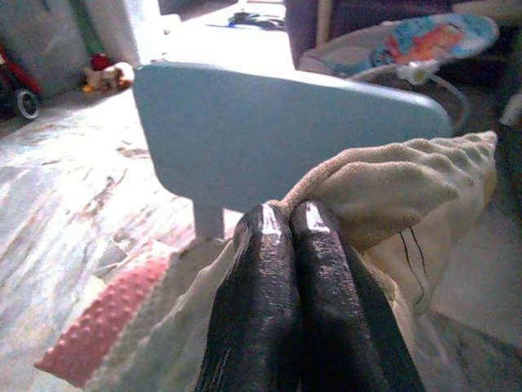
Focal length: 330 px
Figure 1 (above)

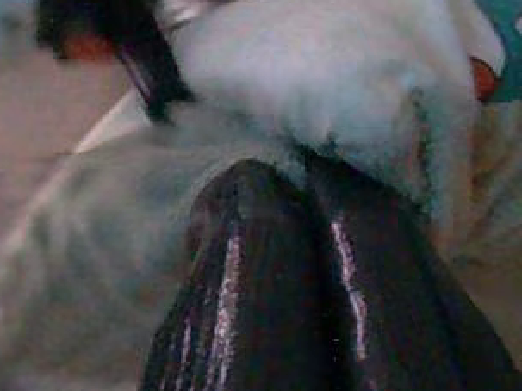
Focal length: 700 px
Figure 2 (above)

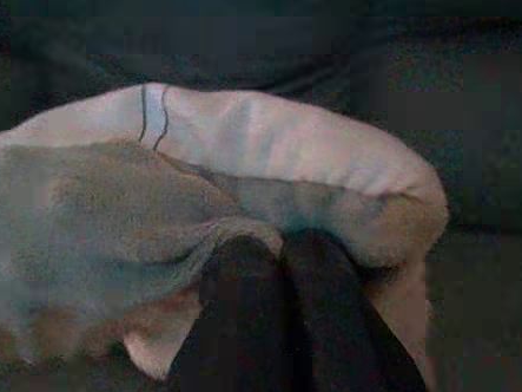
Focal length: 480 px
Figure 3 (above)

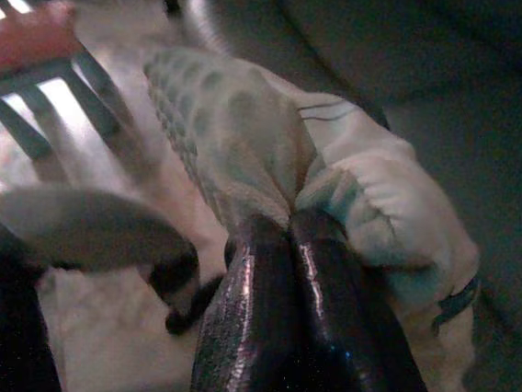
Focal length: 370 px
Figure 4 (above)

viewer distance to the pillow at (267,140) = 115mm
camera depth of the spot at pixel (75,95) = 1173mm
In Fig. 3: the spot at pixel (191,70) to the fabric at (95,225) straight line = 560mm
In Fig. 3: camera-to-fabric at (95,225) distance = 99mm
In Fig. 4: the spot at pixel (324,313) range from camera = 61mm
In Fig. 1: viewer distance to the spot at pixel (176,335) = 108mm
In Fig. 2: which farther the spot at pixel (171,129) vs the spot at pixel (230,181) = the spot at pixel (171,129)
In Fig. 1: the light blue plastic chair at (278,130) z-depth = 348mm
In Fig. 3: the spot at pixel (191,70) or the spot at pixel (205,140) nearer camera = the spot at pixel (205,140)
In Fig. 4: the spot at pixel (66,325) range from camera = 1009mm
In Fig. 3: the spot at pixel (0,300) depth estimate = 105mm
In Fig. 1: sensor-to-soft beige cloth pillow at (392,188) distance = 117mm
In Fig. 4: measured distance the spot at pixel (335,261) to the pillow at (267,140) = 56mm
